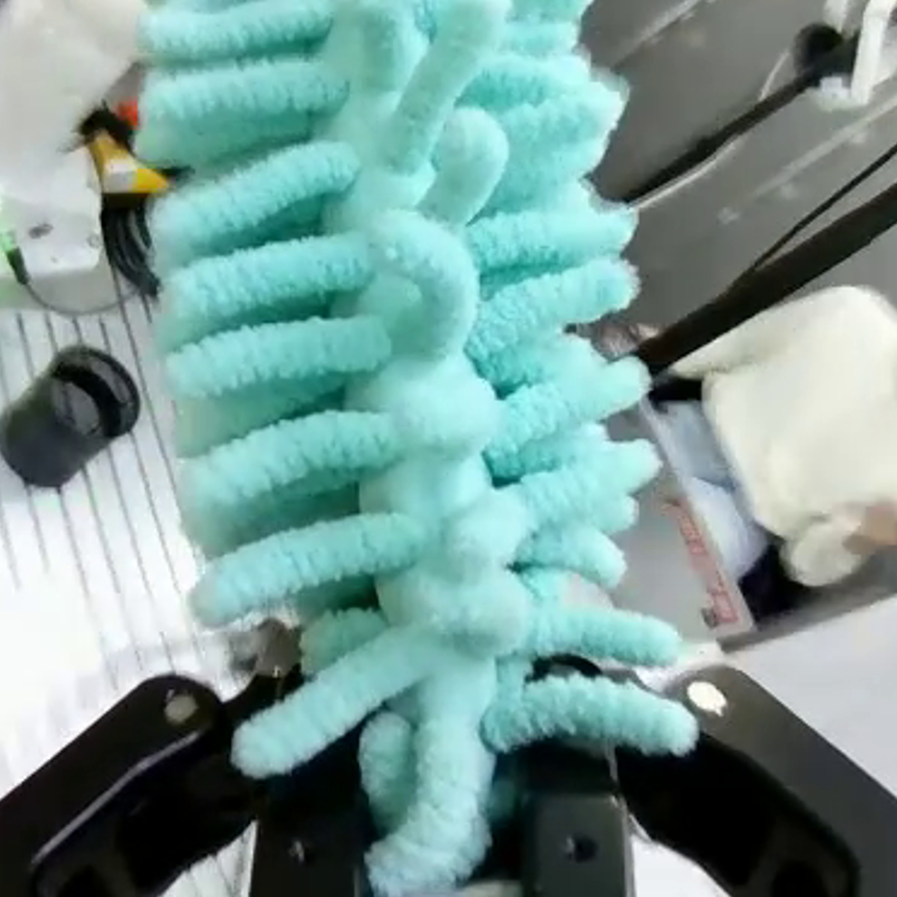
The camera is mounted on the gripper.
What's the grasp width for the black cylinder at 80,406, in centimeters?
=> 6.1 cm wide.
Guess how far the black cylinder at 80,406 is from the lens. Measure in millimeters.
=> I'd estimate 535 mm.
